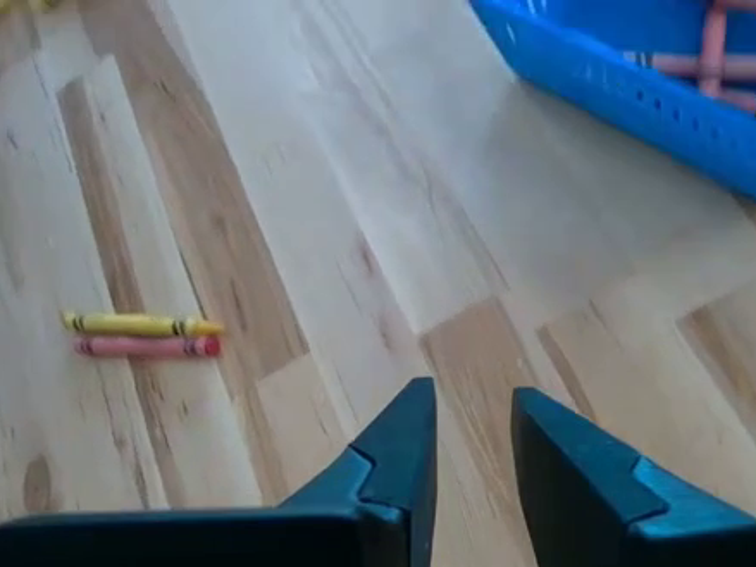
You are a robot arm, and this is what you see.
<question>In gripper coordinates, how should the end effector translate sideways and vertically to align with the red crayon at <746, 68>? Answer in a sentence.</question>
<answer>In the tool frame, pointing the fingers straight at the red crayon at <746, 68> calls for a shift of 10.9 cm right and 6.8 cm up.</answer>
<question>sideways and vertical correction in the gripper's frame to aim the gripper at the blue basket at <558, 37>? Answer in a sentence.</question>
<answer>In the tool frame, pointing the fingers straight at the blue basket at <558, 37> calls for a shift of 3.1 cm right and 7.6 cm up.</answer>
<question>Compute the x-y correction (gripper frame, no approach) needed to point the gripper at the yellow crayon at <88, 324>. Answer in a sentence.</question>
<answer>Move the gripper 18.1 cm left and 4.7 cm down.</answer>
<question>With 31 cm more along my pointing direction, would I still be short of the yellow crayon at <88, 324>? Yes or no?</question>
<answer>no</answer>
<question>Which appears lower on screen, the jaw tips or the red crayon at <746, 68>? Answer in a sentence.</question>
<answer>The jaw tips are lower in the 2D image.</answer>
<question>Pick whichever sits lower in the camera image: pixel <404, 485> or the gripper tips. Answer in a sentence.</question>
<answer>In the camera image, pixel <404, 485> appears lower than the gripper tips.</answer>
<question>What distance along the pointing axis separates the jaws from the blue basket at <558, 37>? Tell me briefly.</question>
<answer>10.9 cm or so.</answer>
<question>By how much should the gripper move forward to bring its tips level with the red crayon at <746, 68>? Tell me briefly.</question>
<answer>The red crayon at <746, 68>: 13.6 cm.</answer>
